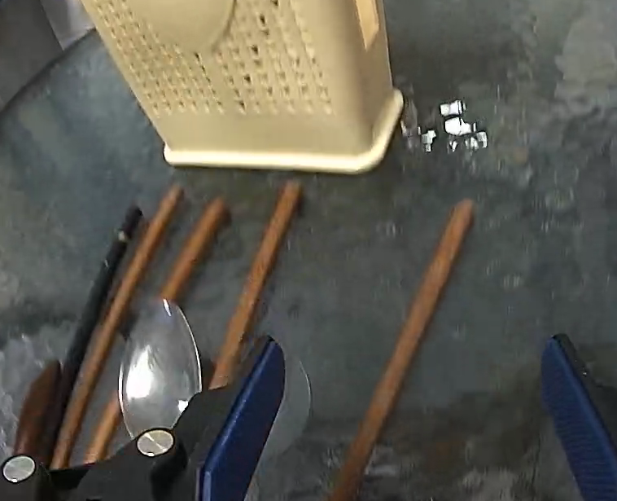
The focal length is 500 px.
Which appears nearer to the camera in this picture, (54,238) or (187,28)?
(187,28)

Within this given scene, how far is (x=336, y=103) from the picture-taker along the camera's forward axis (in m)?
0.208

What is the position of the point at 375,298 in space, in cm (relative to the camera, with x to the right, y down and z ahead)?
(2.5, 1.8, 19.1)

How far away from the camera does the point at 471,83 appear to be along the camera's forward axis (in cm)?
25.6

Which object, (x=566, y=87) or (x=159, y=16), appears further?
(x=566, y=87)

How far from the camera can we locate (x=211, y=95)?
0.758 feet

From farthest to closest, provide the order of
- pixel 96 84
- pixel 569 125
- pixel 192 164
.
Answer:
pixel 96 84 > pixel 192 164 > pixel 569 125

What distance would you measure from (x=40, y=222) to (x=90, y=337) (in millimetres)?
119

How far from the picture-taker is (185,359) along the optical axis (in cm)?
17.9

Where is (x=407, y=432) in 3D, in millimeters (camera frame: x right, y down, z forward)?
(30, 60, 155)

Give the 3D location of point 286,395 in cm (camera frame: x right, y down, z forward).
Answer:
(-0.9, 5.2, 17.7)

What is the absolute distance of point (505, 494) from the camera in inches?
5.22

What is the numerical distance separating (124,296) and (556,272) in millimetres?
187

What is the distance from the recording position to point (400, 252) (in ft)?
0.657

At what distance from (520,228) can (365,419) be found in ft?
0.323

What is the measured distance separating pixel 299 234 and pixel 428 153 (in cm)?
7.3

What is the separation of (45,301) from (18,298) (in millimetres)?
28

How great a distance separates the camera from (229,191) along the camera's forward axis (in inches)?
10.03

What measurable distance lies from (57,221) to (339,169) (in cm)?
18.5

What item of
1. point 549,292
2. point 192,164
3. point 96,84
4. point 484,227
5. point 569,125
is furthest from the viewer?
point 96,84

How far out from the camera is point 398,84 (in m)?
0.274

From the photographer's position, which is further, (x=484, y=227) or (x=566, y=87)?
(x=566, y=87)

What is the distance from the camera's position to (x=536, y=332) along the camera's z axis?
162mm
